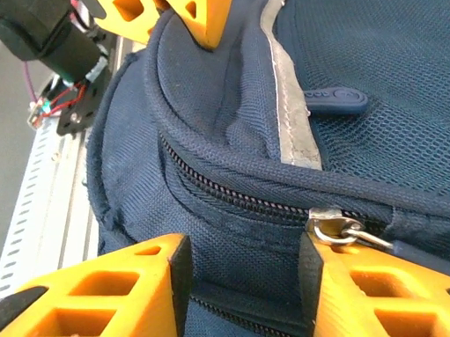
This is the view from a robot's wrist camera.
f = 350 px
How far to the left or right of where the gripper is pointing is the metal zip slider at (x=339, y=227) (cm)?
Right by 2.2 cm
